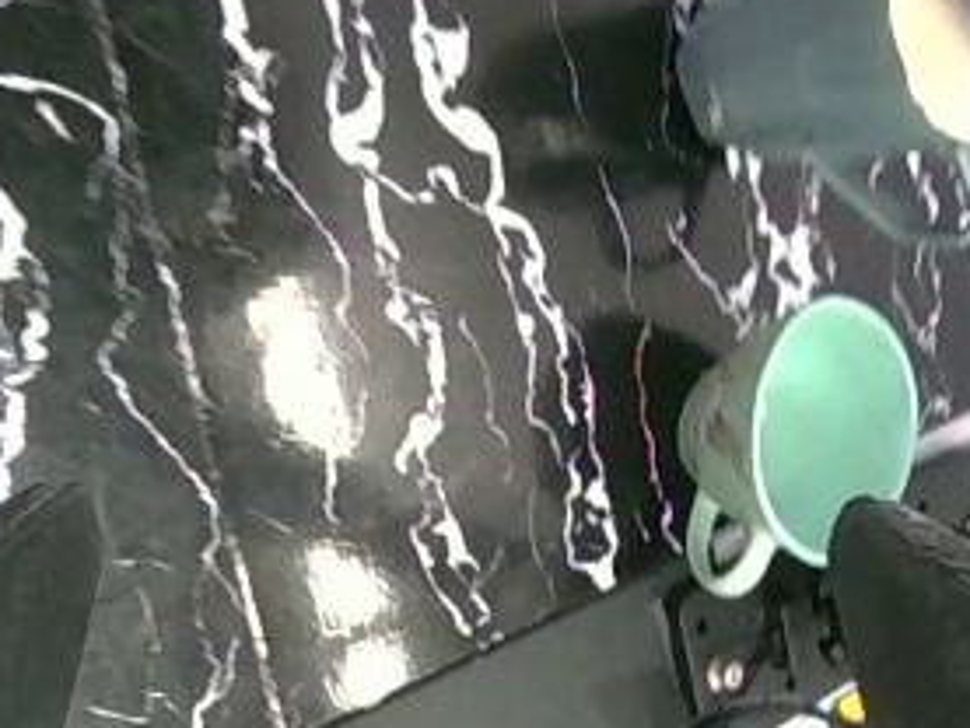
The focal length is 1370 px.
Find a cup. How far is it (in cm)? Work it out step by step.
Pixel: (800, 425)
Edges: (694, 495), (916, 384)
Apparent span = √((916 - 694)² + (495 - 384)²) = 248 px
True span ≈ 9.5 cm
Distance = focal length · true span / apparent span = 1370 · 9.5 / 248 = 52.5 cm
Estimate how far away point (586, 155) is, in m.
0.502
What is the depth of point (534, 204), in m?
0.487
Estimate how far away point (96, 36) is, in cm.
39.4
